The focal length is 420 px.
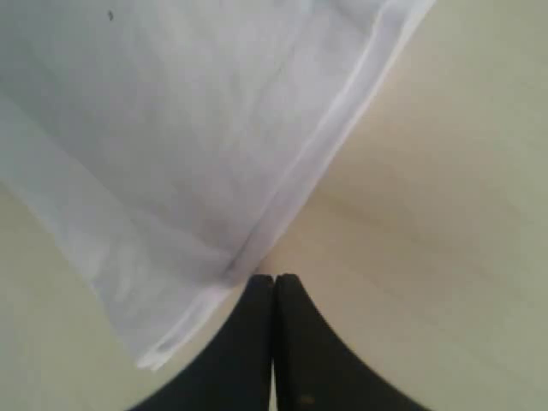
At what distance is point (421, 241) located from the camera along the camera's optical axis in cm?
12.3

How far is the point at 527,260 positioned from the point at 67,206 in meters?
0.160

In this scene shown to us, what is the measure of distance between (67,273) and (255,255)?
0.086 meters

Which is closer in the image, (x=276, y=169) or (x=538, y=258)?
(x=538, y=258)

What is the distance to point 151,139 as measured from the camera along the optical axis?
0.150m

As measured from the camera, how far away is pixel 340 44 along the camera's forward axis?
124 millimetres

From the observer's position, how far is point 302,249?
0.447 feet

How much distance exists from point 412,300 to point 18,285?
0.165m

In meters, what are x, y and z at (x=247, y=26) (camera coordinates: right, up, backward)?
(-0.008, 0.051, -0.134)

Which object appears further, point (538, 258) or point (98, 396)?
point (98, 396)

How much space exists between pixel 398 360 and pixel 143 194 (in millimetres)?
102

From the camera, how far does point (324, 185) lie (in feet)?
0.432

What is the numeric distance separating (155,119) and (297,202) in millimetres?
59

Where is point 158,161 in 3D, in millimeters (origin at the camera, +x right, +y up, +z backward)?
(-40, 10, -150)

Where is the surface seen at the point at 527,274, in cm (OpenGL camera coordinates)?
(6.8, -2.3, -11.3)

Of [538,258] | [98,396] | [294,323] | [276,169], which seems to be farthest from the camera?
[98,396]

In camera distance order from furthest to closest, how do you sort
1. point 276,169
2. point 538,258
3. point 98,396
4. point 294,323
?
point 98,396, point 276,169, point 538,258, point 294,323

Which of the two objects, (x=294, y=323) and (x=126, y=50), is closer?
(x=294, y=323)

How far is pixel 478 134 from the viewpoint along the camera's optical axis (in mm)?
115

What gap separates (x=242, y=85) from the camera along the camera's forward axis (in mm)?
136

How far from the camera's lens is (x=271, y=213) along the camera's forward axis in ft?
0.452

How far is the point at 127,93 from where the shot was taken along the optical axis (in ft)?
0.496

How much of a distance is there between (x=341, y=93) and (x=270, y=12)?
0.035 metres
